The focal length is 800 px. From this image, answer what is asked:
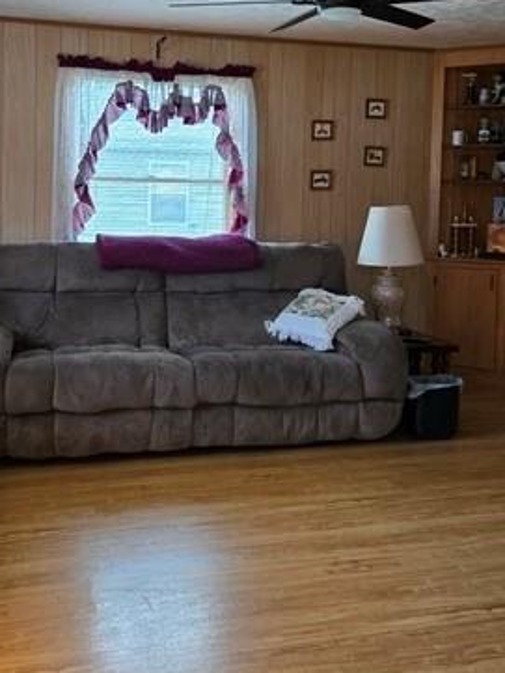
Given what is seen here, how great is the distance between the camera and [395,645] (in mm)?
2505

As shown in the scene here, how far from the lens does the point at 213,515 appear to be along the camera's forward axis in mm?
3384

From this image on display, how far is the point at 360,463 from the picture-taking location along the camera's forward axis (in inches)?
161

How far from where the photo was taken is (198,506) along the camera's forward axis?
137 inches

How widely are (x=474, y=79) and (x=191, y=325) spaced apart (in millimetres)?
2867

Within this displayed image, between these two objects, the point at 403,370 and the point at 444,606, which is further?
the point at 403,370

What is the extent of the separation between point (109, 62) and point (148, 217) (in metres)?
1.03

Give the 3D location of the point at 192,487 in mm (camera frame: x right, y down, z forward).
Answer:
(-272, 670, 3705)

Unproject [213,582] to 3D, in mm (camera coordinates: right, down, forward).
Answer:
(-136, 821, 2818)

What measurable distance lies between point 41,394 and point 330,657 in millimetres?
1945

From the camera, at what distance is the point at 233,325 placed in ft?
15.5

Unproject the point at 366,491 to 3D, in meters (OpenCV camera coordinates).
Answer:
(0.50, 0.68, 3.73)

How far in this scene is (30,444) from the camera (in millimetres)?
3846

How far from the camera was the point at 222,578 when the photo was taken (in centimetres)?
285

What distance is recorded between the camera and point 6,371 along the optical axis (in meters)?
3.78

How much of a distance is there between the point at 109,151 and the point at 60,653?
3.47m

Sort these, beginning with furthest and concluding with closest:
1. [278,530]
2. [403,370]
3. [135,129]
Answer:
[135,129] → [403,370] → [278,530]

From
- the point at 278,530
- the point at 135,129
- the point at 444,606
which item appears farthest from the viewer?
the point at 135,129

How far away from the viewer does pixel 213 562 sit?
2.96 meters

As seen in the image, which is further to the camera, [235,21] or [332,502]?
[235,21]

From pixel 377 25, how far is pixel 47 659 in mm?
3943

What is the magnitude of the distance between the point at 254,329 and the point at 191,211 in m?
1.09
